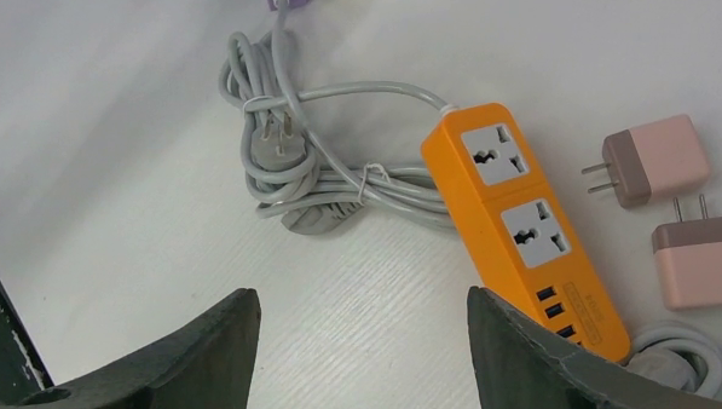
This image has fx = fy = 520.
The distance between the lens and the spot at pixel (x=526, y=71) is 14.1 in.
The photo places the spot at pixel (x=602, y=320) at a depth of 10.6 in.
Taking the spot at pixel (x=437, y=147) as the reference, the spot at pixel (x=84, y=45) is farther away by 9.3 in.
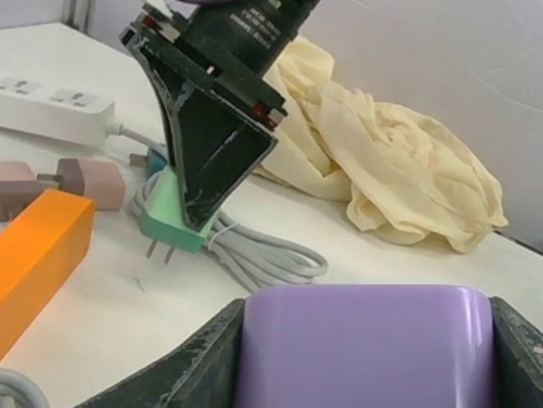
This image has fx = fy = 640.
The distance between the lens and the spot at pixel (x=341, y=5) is 31.7 in.
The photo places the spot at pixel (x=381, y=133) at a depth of 26.1 in.
